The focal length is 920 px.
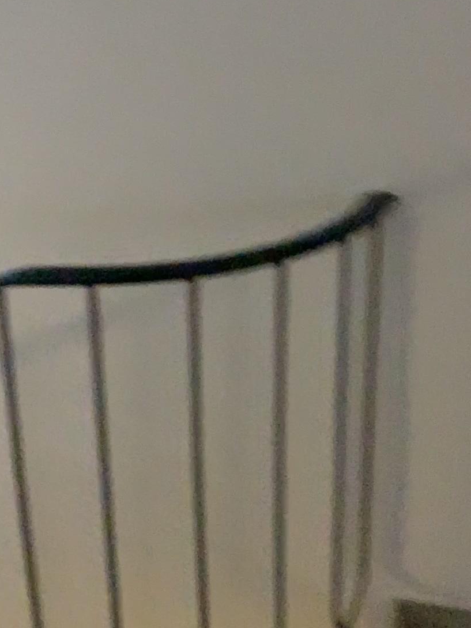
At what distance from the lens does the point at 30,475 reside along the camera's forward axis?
1994 mm

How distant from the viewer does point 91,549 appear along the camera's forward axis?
2106mm

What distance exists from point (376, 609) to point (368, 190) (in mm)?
879

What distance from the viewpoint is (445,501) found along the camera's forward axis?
1742 mm

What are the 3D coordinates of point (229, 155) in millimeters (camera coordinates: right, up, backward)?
(-10, 275, -1580)

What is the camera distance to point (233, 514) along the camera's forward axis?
1.91m

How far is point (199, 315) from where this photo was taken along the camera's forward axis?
5.67 feet

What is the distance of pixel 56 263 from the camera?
1754 mm

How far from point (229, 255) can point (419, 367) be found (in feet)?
1.30

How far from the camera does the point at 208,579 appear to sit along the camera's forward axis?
199cm

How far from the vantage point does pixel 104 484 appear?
141cm

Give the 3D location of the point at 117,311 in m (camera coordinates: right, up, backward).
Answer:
(-0.23, 0.01, -1.78)

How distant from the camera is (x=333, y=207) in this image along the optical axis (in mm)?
1567

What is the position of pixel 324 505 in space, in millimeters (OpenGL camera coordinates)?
(176, -375, -1830)
